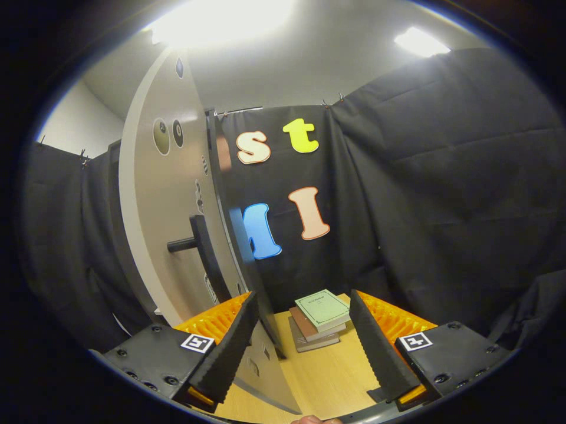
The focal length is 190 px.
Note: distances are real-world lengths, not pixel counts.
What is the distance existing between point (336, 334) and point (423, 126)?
0.927m

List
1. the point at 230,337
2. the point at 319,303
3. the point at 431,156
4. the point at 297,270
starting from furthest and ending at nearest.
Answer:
the point at 297,270, the point at 319,303, the point at 431,156, the point at 230,337

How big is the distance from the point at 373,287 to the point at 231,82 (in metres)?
1.874

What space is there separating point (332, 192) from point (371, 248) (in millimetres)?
399

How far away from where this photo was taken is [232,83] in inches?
43.84

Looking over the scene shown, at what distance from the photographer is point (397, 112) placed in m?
0.599

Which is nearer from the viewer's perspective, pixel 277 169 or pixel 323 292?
pixel 323 292

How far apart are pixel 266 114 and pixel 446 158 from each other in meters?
1.022

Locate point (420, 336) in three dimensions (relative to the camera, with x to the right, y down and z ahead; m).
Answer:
(0.062, 0.067, 0.051)

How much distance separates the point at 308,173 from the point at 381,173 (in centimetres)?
39.0

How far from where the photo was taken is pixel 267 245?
88.2 cm

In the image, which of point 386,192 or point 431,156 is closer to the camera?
point 431,156

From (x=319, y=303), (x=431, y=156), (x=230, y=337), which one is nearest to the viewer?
(x=230, y=337)

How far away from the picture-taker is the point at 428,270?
1.790 feet

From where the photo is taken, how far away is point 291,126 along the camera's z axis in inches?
41.13

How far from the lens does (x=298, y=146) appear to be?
1022 millimetres

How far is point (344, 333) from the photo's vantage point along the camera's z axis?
0.515 metres

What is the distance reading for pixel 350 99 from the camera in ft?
2.927

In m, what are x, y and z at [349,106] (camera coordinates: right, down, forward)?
(0.377, -0.718, 0.910)

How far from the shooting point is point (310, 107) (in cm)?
109.3

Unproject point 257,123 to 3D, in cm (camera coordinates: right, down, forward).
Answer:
(-16.4, -60.4, 102.5)

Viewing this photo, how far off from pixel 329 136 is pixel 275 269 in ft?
3.023

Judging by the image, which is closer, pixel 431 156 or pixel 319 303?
pixel 431 156
